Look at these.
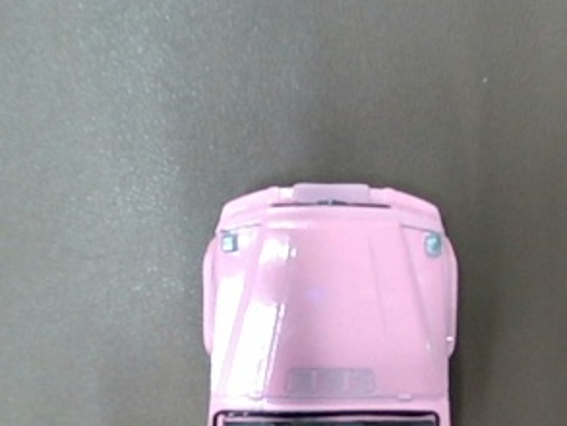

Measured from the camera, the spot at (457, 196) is 16 centimeters away.
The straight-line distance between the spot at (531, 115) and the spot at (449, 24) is 3 centimeters.
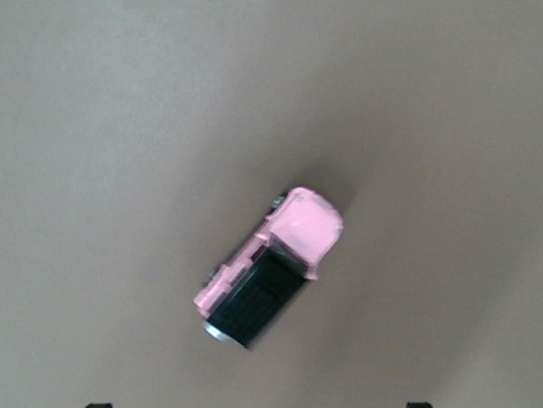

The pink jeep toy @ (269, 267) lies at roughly 35 centimeters from the camera.
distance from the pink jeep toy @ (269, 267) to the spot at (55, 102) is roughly 19 centimeters
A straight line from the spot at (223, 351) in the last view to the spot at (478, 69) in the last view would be 31 centimeters long.
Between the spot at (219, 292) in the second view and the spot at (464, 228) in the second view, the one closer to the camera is the spot at (219, 292) in the second view.
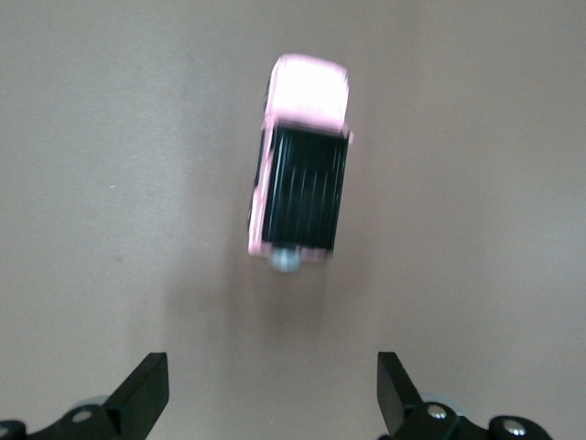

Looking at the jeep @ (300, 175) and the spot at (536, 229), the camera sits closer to the jeep @ (300, 175).
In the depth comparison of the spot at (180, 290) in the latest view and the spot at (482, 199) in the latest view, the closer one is the spot at (180, 290) in the latest view.
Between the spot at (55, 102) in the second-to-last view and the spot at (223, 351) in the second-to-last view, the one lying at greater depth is the spot at (223, 351) in the second-to-last view.
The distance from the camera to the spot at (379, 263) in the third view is 25 centimeters.
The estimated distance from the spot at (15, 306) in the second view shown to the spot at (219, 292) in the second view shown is 16 centimeters.
